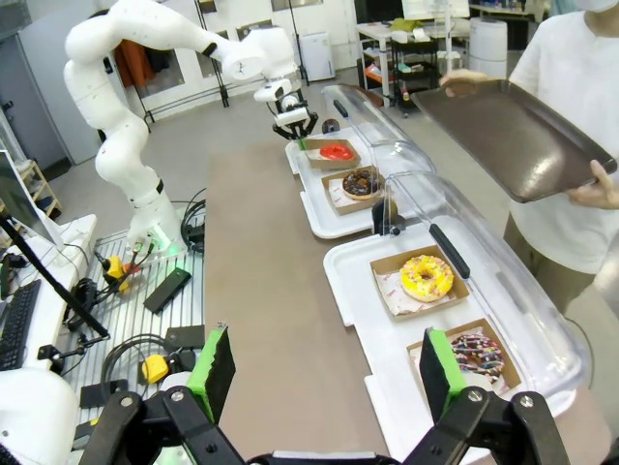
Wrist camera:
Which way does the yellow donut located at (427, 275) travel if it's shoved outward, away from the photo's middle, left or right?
right
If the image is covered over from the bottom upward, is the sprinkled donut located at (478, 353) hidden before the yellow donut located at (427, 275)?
yes
